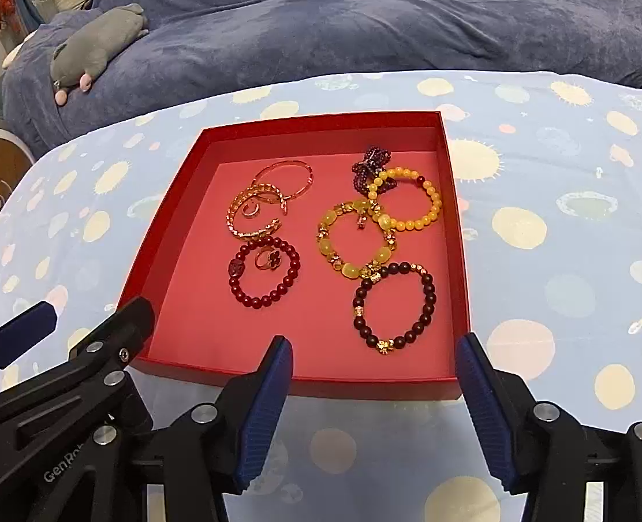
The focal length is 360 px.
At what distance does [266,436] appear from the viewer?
3.48 inches

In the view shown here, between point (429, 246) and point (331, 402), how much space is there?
0.140 m

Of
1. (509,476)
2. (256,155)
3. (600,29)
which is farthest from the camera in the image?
(600,29)

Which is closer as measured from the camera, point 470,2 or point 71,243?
point 71,243

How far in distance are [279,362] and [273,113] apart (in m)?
0.392

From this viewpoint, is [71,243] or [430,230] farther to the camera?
[71,243]

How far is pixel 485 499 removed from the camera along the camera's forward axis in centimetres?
16.3

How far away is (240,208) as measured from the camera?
1.106 feet

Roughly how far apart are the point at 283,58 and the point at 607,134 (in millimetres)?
749

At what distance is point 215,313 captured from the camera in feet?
0.904

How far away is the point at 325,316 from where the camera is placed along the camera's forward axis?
25.6cm

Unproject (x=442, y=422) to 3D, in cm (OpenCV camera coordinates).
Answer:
(7.3, 10.2, 19.8)

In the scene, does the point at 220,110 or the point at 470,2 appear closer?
the point at 220,110

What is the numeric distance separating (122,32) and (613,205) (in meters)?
1.436

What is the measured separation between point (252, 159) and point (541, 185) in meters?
0.297

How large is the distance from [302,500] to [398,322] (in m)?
0.137

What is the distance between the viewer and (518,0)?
68.8 centimetres

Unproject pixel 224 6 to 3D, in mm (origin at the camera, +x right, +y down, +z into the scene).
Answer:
(-391, -916, 1033)

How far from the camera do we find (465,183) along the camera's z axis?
0.302 metres

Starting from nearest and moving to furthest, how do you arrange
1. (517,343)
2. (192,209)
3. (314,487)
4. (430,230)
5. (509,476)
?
(509,476), (314,487), (517,343), (430,230), (192,209)

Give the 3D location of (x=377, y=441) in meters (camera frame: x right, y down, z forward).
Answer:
(0.032, 0.112, 0.201)

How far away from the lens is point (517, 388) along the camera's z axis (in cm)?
7.9

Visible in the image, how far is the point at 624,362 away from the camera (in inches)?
7.12
